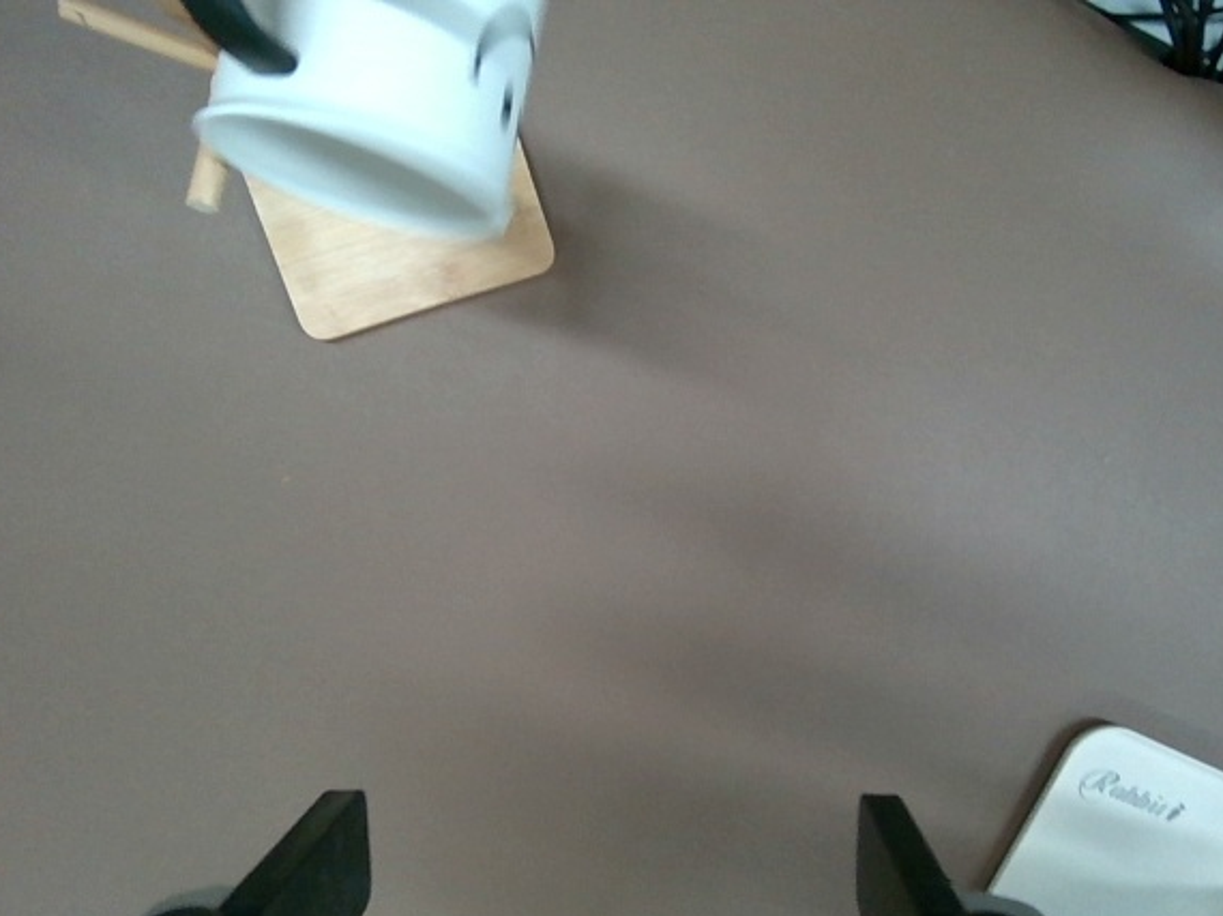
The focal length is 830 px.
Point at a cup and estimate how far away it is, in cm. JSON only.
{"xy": [374, 108], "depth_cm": 22.8}
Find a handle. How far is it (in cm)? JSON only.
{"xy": [241, 33], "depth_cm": 21.1}
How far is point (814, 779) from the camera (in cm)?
59.2
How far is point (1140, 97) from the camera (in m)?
0.53
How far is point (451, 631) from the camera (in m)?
0.55
